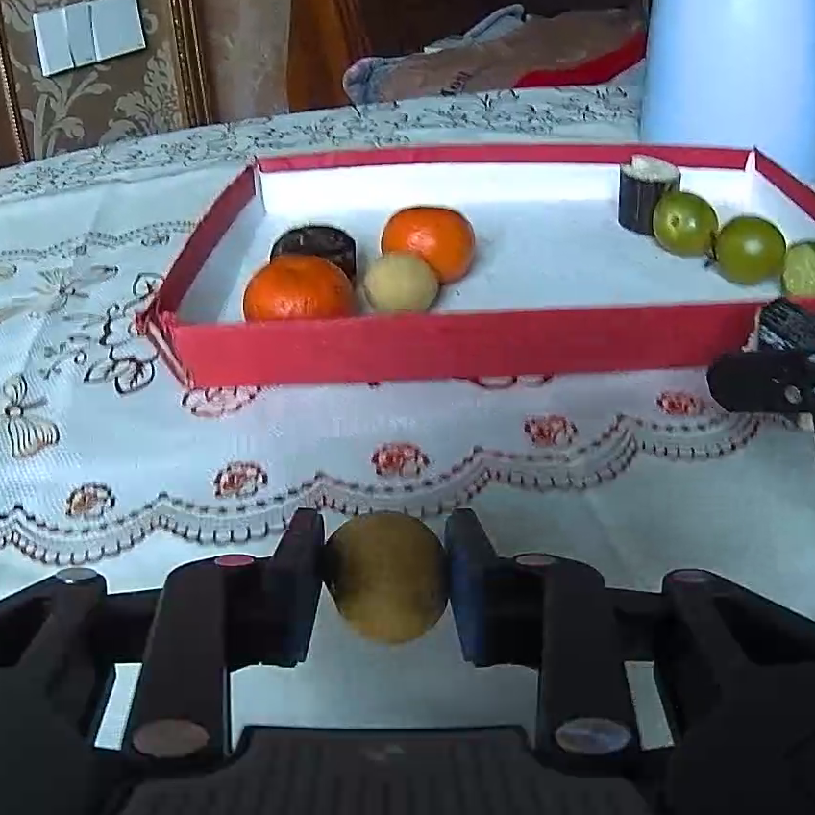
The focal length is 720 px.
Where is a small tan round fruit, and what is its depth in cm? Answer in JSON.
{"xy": [387, 584], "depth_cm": 13.0}
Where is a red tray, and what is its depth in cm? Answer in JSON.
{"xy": [584, 263], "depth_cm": 34.6}
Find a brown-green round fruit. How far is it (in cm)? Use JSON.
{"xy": [680, 219], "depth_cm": 33.1}
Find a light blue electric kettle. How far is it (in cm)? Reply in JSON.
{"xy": [739, 63], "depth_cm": 42.4}
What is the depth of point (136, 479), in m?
0.236
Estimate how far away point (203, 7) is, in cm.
108.5
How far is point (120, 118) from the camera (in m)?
0.977
